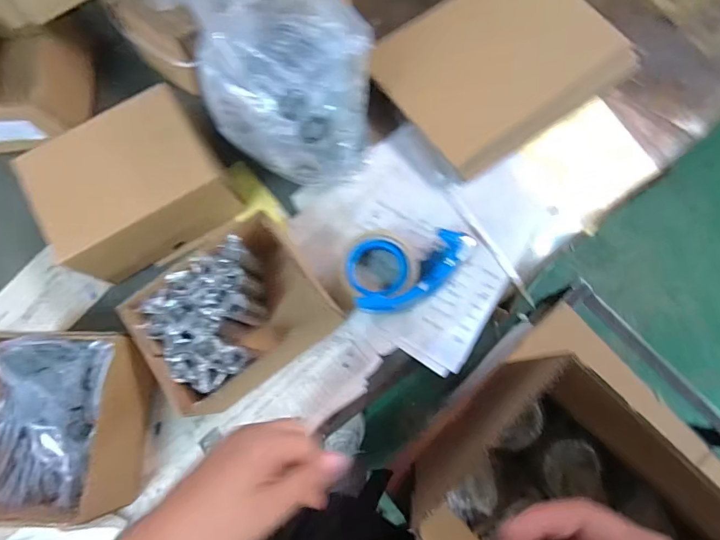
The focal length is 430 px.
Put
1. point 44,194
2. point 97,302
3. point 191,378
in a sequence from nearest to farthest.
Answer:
1. point 191,378
2. point 44,194
3. point 97,302

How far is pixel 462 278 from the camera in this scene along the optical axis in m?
0.537

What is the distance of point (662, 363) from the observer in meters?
0.950

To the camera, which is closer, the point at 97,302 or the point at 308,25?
the point at 308,25

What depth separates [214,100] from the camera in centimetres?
50.6

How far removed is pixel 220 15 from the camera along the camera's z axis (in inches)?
18.39

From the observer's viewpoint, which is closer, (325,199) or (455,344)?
(455,344)

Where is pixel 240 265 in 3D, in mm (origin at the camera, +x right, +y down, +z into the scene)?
(-129, -5, 494)

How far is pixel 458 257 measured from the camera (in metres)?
0.490

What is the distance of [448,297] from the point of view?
0.535 m

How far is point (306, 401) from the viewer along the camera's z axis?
52.2cm

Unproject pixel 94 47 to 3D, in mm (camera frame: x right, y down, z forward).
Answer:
(-370, -314, 657)

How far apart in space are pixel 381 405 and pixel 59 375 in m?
0.845

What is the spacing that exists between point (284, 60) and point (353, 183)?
168 millimetres

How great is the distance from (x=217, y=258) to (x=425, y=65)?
0.427 m

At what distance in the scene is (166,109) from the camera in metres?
0.531

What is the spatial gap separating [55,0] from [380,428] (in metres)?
1.076

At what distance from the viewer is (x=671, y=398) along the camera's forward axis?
94.3 centimetres

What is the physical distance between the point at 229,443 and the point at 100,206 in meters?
0.351

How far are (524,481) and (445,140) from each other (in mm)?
527

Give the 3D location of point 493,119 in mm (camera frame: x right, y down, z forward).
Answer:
(207, -232, 646)

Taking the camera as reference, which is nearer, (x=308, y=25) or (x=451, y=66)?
(x=308, y=25)

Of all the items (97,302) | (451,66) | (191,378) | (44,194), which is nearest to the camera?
(191,378)
